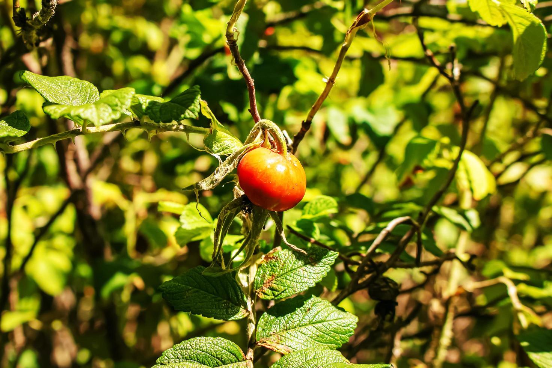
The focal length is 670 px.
A gripper closing on the green serrated leaf @ [304, 325] needs an opening of about 19mm.
The physical length of the green serrated leaf @ [304, 325] comes to roughly 36mm.
The green serrated leaf @ [304, 325] is at a depth of 243mm.
